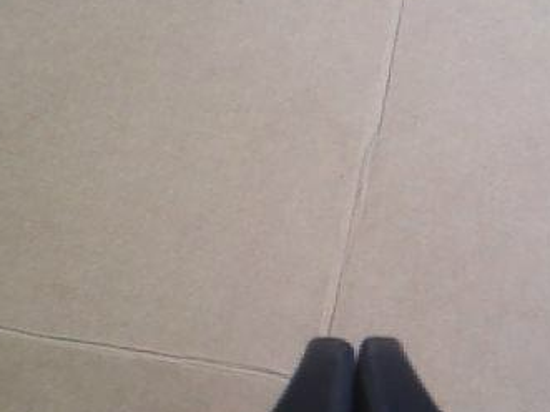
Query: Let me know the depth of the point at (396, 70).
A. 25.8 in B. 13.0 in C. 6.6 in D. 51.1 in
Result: B
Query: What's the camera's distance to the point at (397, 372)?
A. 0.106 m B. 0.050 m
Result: A
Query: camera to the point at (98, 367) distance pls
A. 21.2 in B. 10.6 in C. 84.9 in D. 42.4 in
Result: B
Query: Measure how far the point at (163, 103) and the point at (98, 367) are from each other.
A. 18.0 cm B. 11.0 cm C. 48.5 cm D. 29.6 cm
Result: B
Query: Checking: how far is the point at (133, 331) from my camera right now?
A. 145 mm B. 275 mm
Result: B
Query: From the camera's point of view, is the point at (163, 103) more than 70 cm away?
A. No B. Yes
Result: A
